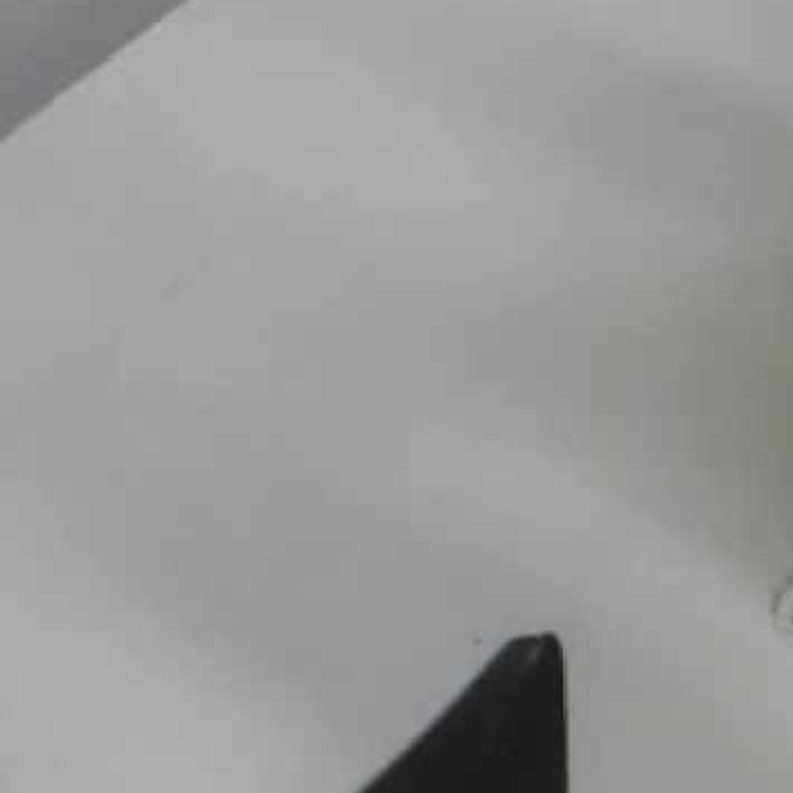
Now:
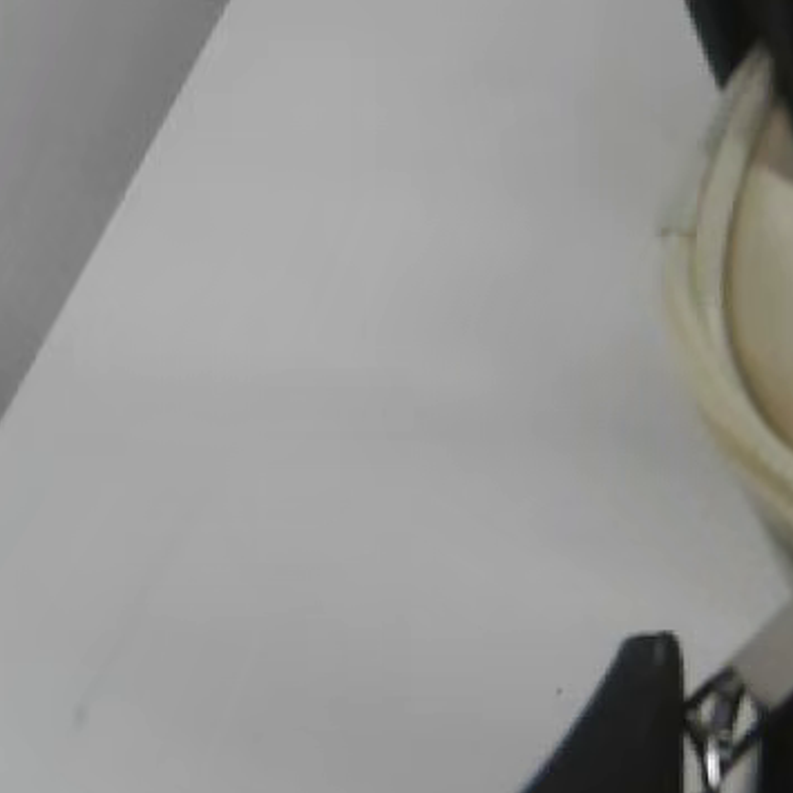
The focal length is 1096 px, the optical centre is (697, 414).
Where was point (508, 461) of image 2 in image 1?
[514, 347]
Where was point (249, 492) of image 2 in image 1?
[252, 291]
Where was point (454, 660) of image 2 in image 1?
[412, 494]
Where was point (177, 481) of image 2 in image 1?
[181, 258]
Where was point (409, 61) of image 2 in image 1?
out of view
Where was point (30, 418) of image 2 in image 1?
[41, 153]
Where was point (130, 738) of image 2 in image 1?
[56, 466]
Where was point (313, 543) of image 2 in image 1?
[304, 356]
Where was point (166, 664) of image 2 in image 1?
[117, 412]
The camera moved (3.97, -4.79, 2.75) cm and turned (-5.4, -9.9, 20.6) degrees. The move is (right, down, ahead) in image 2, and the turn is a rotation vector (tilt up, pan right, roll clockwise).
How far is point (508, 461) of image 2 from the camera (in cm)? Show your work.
Match in image 1: (514, 347)
Lens distortion: small
With the camera's turn undone = (514, 347) rotated by (5.4, 9.9, -20.6) degrees = (670, 281)
Shift in y = 281 − 461 = -180 px
Pixels from centre = 281 − 414 = -133 px
Depth = (focal length × move down − pixels from centre × move ahead) / shift = (1096 × (-4.79) − (-133) × 2.75) / (-180) = (-5249.84 − (-365.75)) / (-180) = -4884.09 / (-180) = 27.1 cm
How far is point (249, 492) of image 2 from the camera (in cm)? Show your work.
Match in image 1: (252, 291)
Lens distortion: small
With the camera's turn undone = (252, 291) rotated by (5.4, 9.9, -20.6) degrees = (422, 322)
Shift in x = 422 − 249 = 173 px
Pixels from centre = 422 − 697 = -275 px
Depth = (focal length × move right − pixels from centre × move ahead) / shift = (1096 × 3.97 − (-275) × 2.75) / 173 = (4351.12 − (-756.25)) / 173 = 5107.37 / 173 = 29.5 cm
